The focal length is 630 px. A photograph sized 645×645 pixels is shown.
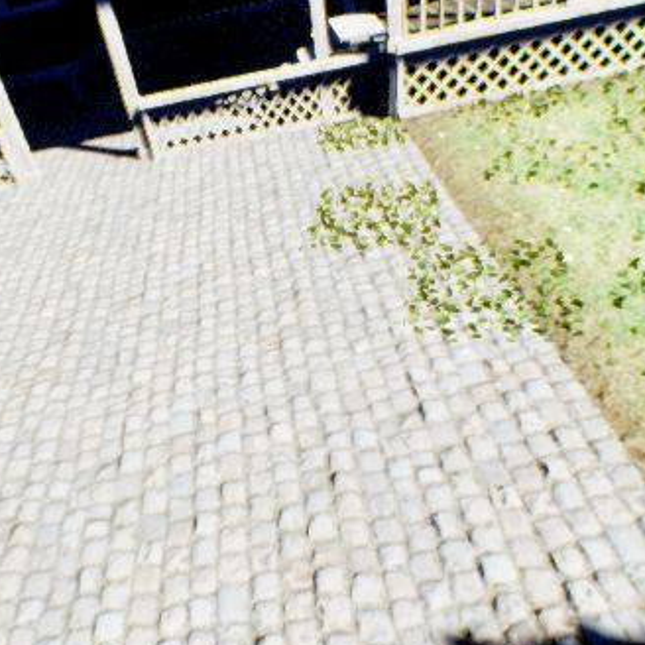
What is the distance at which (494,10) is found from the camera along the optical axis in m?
9.52

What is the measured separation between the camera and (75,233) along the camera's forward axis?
8514 millimetres

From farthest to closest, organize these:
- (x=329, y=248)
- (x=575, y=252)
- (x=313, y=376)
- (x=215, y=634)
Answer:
(x=329, y=248) > (x=575, y=252) > (x=313, y=376) > (x=215, y=634)

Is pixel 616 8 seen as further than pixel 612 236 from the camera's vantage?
Yes

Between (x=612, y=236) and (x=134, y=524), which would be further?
(x=612, y=236)

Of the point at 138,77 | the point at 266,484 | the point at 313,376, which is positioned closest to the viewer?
the point at 266,484

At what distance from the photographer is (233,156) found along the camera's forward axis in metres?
9.90

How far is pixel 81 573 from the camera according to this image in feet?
13.8

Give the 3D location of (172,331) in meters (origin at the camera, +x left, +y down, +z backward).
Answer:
(1.59, 0.11, -6.40)

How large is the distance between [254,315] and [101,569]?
118 inches

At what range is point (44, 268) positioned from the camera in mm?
7818

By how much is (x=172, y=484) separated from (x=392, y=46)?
7.30 meters

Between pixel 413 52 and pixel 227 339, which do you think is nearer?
pixel 227 339

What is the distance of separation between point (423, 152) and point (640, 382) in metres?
4.92

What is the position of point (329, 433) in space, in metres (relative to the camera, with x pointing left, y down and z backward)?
(-0.03, 0.91, -5.05)

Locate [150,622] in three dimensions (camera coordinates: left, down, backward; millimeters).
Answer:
(1125, 1954, -3877)

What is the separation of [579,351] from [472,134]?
4738 mm

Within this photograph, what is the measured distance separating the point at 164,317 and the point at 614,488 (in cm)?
442

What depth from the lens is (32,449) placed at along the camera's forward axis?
524 cm

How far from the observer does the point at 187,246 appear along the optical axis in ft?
25.6

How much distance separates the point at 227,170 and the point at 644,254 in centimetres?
567

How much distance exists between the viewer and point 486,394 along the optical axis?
5.22 m

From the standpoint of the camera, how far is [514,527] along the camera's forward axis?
423cm
